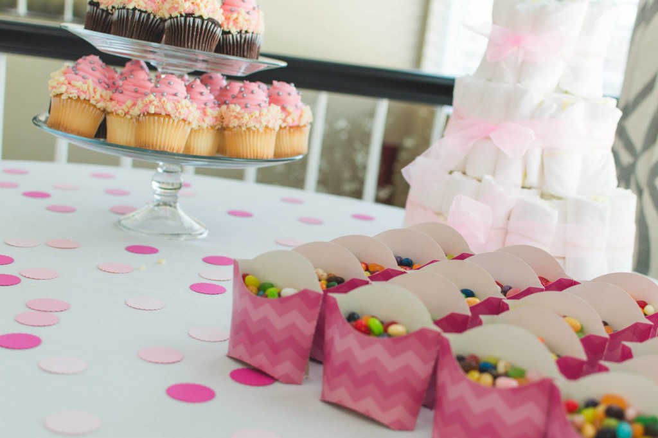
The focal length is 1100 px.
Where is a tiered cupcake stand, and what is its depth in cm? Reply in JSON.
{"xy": [166, 162], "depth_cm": 119.2}
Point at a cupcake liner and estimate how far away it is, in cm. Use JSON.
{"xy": [192, 33], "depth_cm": 121.4}
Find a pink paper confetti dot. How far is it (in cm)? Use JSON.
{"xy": [72, 422], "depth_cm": 82.1}
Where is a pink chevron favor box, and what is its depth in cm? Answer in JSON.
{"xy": [379, 359], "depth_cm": 84.1}
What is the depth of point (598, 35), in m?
1.183
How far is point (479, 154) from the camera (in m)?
1.195
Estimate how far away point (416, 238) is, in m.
1.012
